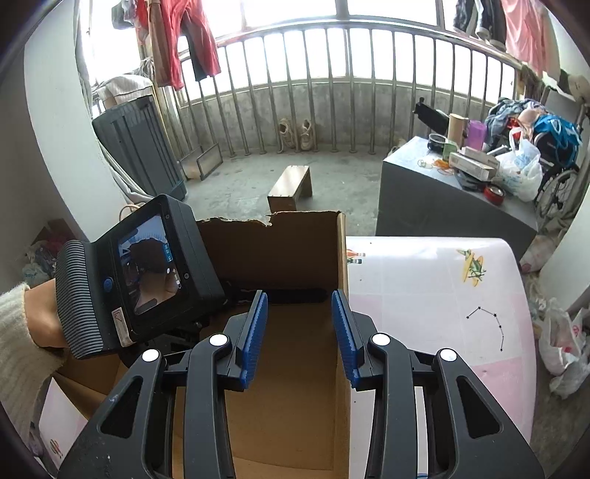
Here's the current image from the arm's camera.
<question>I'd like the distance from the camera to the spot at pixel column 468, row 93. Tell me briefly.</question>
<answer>It's about 92.1 cm away.</answer>
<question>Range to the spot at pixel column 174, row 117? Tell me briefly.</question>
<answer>About 146.6 cm.</answer>
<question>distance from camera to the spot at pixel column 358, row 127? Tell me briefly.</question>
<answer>134.2 cm.</answer>
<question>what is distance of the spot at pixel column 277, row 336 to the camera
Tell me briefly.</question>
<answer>Close to 21.1 cm.</answer>
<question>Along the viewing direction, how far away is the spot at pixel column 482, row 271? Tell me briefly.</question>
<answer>Maybe 23.1 cm.</answer>
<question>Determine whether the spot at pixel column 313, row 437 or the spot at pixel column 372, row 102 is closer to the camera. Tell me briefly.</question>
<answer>The spot at pixel column 313, row 437 is closest.</answer>
